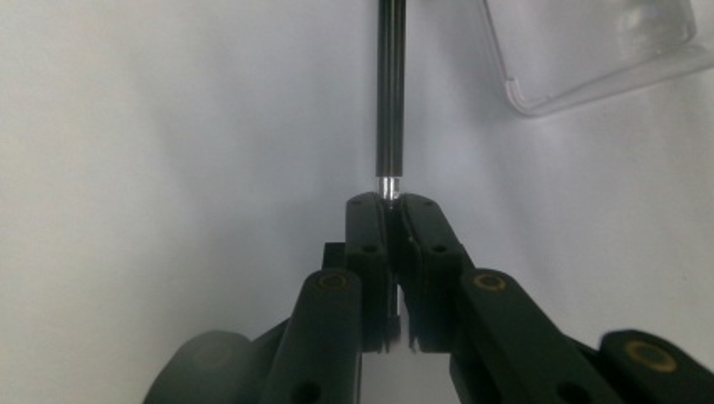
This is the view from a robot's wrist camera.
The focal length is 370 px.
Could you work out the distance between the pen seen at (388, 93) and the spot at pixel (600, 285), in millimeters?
About 91 mm, straight-line.
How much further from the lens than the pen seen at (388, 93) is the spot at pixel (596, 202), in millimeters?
Around 22 mm deeper.
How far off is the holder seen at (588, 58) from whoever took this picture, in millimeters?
Estimated at 107 mm.
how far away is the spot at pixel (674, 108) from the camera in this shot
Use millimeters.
Looks like 109 mm.
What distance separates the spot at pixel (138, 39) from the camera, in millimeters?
Depth: 109 mm.
